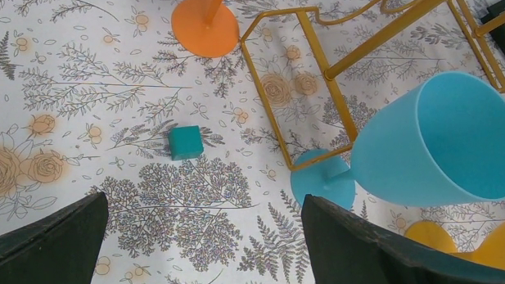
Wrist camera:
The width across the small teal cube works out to 3 cm.
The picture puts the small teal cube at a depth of 31 cm.
